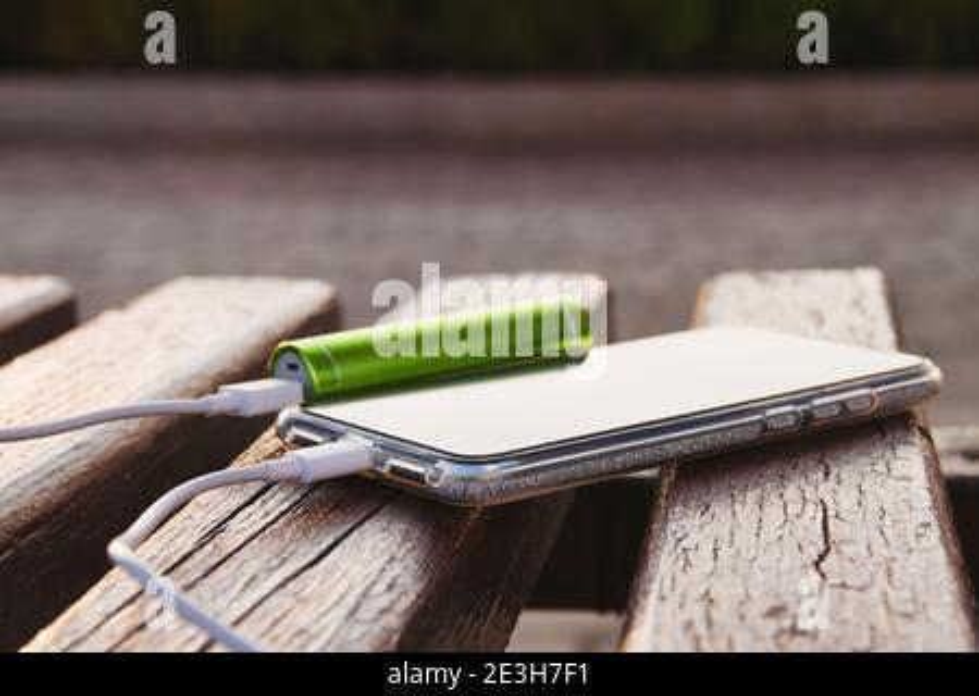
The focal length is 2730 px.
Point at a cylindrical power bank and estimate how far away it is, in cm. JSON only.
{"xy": [436, 346], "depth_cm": 69.6}
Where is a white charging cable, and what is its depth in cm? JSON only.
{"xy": [186, 492], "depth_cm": 60.7}
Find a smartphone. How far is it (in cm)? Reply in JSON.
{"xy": [612, 414], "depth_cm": 65.5}
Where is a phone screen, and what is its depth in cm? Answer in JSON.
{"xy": [612, 390], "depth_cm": 68.2}
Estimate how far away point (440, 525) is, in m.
0.61
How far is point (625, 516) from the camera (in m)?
0.80
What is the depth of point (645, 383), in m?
0.69
